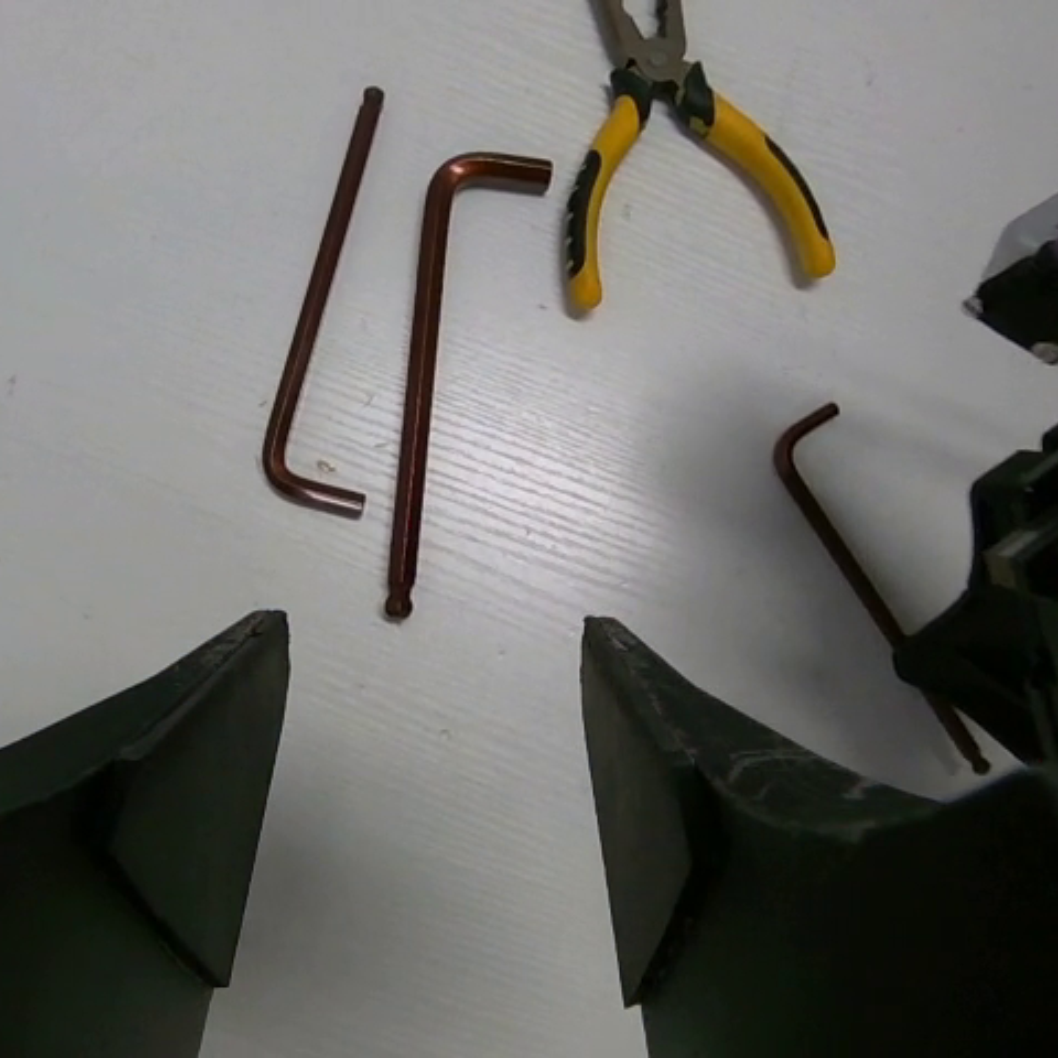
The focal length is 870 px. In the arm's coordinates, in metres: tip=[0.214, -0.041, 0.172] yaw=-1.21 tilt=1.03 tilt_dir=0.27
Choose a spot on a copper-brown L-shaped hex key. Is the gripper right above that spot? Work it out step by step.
Copper-brown L-shaped hex key: at (494, 170)
Spot straight below the gripper: (385, 646)
Error right in the picture ≈ 0.038 m
Error up in the picture ≈ 0.176 m
Picture right, in the arm's axes = (cos(yaw), sin(yaw)) = (cos(-1.21), sin(-1.21)) = (0.353, -0.936)
Picture up, in the arm's axes = (-sin(yaw), cos(yaw)) = (0.936, 0.353)
Move = error right × picture right + error up × picture up = 0.038 × (0.353, -0.936) + 0.176 × (0.936, 0.353) = (0.178, 0.027) m
Target = tip + move = (0.214, -0.041) + (0.178, 0.027) = (0.392, -0.014) m
Distance to move = √(0.178² + 0.027²) = 0.180 m
Lined up (within 0.02 m)? 0.180 ≥ 0.02, so no
